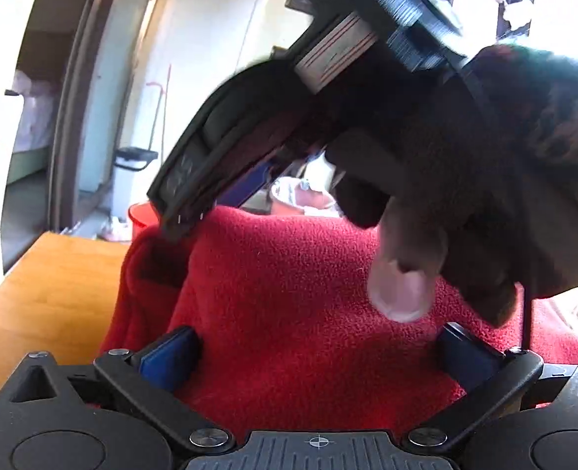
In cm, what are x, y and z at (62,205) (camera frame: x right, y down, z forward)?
(-98.9, -13.0, 138.9)

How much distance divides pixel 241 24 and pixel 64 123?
1373 millimetres

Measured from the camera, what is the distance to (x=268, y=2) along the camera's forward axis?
6.840 feet

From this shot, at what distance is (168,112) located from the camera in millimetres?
2168

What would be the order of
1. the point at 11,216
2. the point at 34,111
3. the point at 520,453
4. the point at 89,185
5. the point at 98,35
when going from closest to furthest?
1. the point at 520,453
2. the point at 98,35
3. the point at 11,216
4. the point at 34,111
5. the point at 89,185

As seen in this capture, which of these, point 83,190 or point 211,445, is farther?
point 83,190

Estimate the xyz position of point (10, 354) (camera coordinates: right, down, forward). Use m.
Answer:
(-0.183, 0.076, 0.180)

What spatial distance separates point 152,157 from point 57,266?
65.34 inches

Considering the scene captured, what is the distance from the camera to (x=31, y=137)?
1.820m

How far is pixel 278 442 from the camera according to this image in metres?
0.065

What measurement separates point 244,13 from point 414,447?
251.0 centimetres

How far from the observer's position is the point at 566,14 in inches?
36.02

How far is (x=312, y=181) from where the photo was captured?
100.26 inches

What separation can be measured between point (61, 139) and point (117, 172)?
48.0 cm

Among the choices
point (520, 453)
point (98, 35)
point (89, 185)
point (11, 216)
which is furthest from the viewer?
point (89, 185)

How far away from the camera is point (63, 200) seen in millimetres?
1380

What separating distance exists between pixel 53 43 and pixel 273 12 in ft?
4.582

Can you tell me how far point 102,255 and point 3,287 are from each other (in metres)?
0.119

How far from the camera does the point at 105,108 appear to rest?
1.945 m

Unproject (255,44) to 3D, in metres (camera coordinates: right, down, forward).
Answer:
(-0.237, -1.230, 2.172)

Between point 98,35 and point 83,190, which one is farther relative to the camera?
point 83,190

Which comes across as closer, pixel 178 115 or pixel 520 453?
pixel 520 453

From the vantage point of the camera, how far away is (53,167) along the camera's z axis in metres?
1.280
